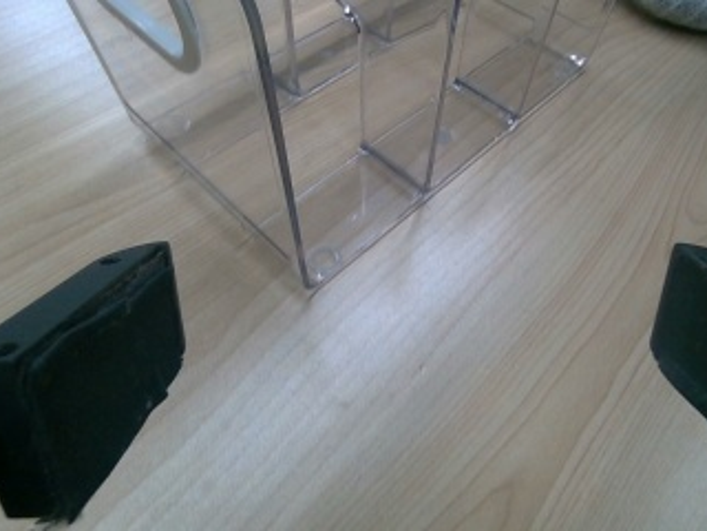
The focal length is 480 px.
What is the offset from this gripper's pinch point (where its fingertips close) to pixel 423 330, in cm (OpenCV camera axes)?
(1.8, 3.3, 10.1)

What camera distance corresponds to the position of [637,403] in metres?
0.190

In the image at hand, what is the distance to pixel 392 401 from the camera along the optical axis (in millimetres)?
193

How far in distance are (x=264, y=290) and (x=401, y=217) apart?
7.6cm

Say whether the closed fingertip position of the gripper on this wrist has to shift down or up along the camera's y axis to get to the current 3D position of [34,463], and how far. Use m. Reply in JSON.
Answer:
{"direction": "down", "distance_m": 0.028}

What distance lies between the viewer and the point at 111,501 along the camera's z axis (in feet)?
0.579

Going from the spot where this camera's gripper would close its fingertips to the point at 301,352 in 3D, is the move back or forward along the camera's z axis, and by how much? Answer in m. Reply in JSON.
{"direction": "forward", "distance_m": 0.097}

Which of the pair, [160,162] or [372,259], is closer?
[372,259]

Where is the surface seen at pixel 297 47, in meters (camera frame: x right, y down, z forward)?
(-0.036, -0.140, 0.310)

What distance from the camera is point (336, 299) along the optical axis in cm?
21.7

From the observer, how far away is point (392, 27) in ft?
1.057

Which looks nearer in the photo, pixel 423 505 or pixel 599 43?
pixel 423 505

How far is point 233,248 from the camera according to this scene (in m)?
0.231

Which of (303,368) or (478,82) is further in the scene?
(478,82)

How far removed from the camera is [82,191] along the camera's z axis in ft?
0.818

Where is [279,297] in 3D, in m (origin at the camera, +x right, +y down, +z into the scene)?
(-0.033, 0.014, 0.218)

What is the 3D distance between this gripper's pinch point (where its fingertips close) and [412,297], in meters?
0.112

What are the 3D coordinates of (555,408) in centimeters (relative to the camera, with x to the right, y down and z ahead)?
(8.3, 5.8, 19.0)

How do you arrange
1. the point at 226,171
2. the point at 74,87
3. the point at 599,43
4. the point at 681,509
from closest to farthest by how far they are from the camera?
the point at 681,509, the point at 226,171, the point at 74,87, the point at 599,43

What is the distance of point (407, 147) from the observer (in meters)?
0.265

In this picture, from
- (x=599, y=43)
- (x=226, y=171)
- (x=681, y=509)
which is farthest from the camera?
(x=599, y=43)

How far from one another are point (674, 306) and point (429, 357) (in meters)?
0.129

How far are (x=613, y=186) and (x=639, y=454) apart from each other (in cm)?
13.9

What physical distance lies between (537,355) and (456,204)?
0.282 ft

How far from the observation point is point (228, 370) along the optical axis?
201 mm

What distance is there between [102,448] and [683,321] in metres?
0.093
